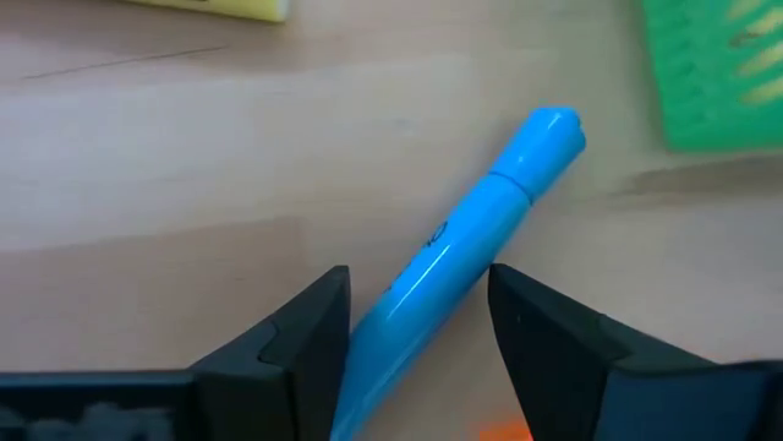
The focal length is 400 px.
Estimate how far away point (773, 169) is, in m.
0.131
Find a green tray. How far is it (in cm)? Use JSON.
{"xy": [713, 37], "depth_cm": 10.6}
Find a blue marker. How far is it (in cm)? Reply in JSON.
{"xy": [393, 335], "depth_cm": 9.9}
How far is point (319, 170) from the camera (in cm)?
12.2
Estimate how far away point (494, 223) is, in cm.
10.5
